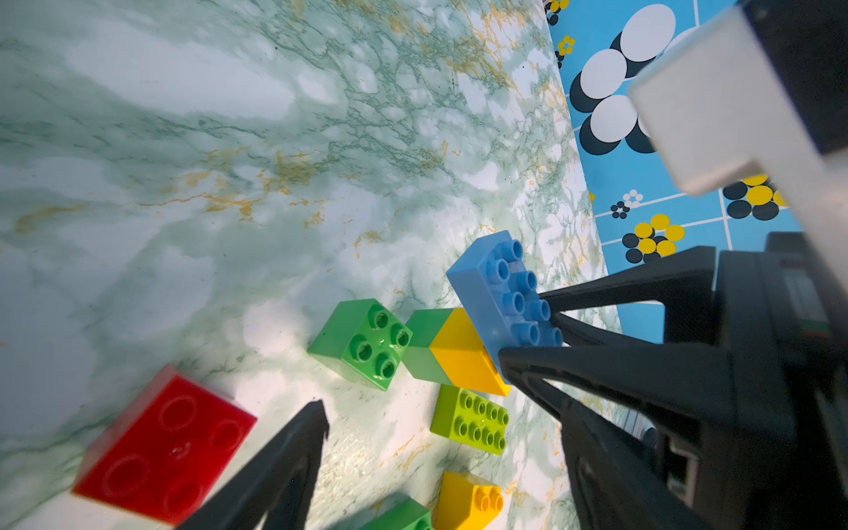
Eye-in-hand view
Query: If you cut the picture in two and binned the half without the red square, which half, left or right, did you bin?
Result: right
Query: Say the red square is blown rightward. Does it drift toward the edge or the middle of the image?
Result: the middle
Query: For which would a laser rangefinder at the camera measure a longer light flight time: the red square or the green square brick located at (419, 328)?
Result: the green square brick
